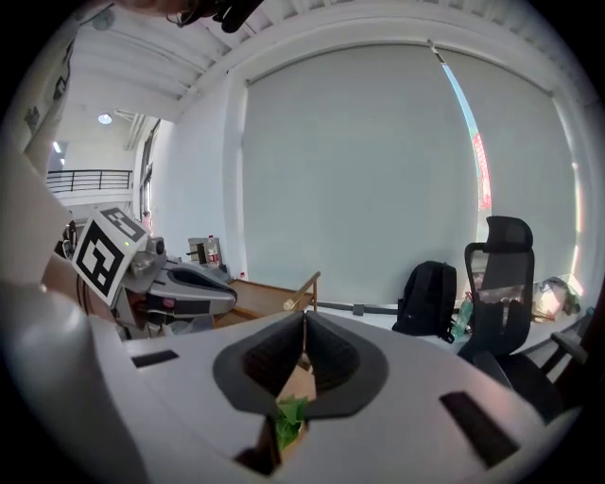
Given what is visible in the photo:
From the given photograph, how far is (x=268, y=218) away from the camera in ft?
3.733

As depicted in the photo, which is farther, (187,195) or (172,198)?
(172,198)

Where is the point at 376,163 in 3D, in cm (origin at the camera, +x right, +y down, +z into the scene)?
(47.1, -50.3, 79.7)

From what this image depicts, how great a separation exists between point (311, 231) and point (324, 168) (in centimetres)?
45.1

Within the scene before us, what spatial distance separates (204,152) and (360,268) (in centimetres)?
171.8

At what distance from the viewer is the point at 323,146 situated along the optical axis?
90.0 cm

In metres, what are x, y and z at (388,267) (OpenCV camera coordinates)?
(0.561, 0.174, 0.863)

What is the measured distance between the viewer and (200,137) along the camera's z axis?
1.105 metres

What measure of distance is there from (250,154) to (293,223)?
0.771 metres

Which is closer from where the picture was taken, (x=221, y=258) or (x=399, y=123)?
(x=399, y=123)

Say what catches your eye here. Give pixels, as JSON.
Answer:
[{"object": "leaves", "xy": [289, 416]}]

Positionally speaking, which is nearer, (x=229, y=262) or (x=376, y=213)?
(x=376, y=213)

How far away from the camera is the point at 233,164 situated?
1098mm

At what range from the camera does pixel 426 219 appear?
72.9 cm

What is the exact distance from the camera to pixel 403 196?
2.524 feet

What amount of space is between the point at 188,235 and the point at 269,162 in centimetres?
118.9

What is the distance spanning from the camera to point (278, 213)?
3.608ft

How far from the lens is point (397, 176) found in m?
0.762
